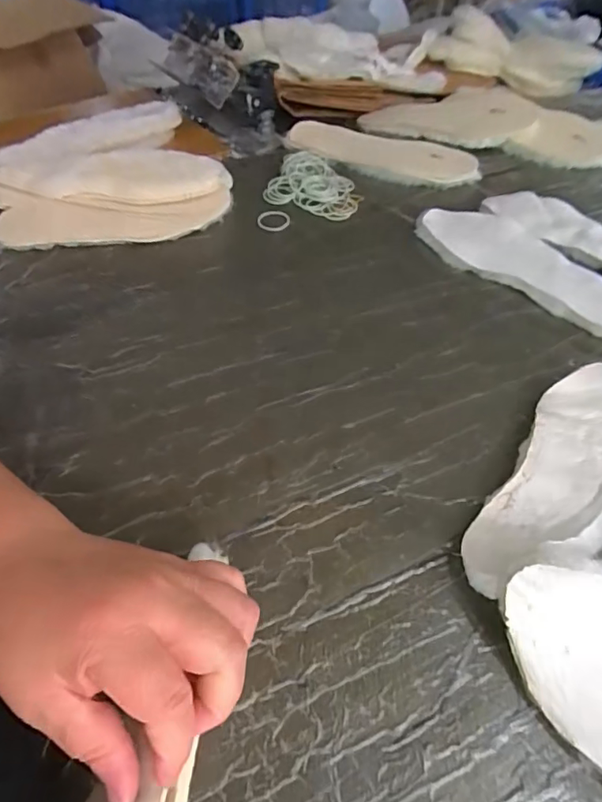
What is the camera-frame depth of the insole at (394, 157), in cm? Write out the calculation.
Edges: (285, 138), (481, 175)
Physical size across the view ≈ 29.4 cm
Size in pixels = √((481 - 285)² + (175 - 138)²) = 199 px
Focal length ≈ 500 px
Depth = focal length · physical size / size in pixels = 500 · 29.4 / 199 = 73.9 cm
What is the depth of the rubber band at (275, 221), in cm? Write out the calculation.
Edges: (256, 221), (290, 221)
Physical size across the view ≈ 4.4 cm
Size in pixels = 290 - 256 = 34 px
Depth = focal length · physical size / size in pixels = 500 · 4.4 / 34 = 64.7 cm
